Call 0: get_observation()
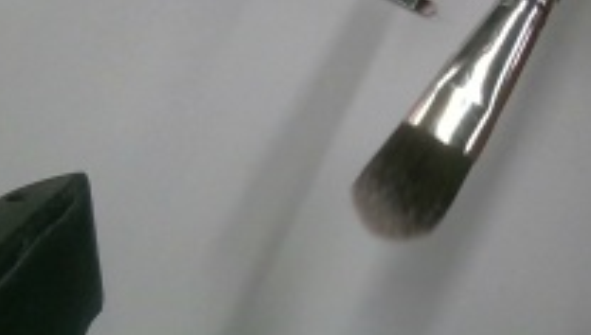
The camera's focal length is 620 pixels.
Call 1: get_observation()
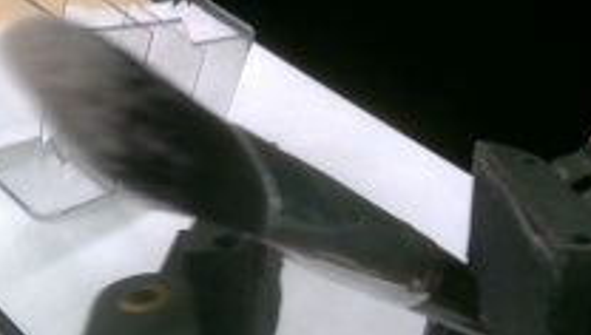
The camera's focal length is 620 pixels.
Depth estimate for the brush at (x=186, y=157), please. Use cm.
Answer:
6.4
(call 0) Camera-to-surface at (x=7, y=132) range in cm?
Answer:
19.1
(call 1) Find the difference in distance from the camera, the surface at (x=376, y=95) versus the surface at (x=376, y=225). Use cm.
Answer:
96.3
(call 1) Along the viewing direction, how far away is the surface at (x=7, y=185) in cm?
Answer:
30.4
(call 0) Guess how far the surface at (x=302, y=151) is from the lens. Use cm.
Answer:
19.6
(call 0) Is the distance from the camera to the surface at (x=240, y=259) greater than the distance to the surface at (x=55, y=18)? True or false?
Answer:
False
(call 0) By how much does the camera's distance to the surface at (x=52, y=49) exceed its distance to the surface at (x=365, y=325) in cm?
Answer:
2.8
